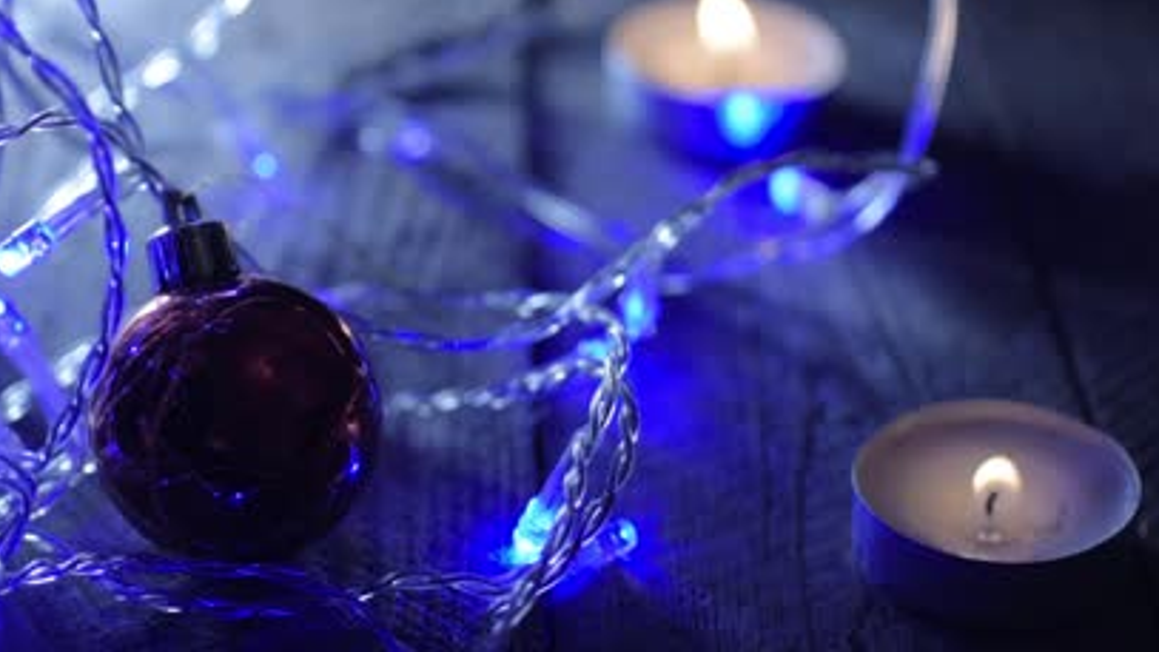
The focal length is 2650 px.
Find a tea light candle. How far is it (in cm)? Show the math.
Pixel: (992, 513)
Edge pixels: (855, 508), (1131, 516)
Apparent size = sqrt((1131 - 855)^2 + (516 - 508)^2) = 276 px
Actual size ≈ 3.7 cm
Distance = focal length * actual size / apparent size = 2650 * 3.7 / 276 = 35.5 cm
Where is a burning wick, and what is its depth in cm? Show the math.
Pixel: (992, 491)
Edge pixels: (989, 542), (1000, 456)
Apparent size = sqrt((1000 - 989)^2 + (542 - 456)^2) = 87 px
Actual size ≈ 1.2 cm
Distance = focal length * actual size / apparent size = 2650 * 1.2 / 87 = 36.6 cm
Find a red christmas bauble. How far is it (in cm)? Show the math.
Pixel: (232, 408)
Edge pixels: (186, 226), (269, 556)
Apparent size = sqrt((269 - 186)^2 + (556 - 226)^2) = 340 px
Actual size ≈ 4.3 cm
Distance = focal length * actual size / apparent size = 2650 * 4.3 / 340 = 33.5 cm
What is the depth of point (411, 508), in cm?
37.4
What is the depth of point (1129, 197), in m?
0.443
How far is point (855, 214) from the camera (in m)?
0.441
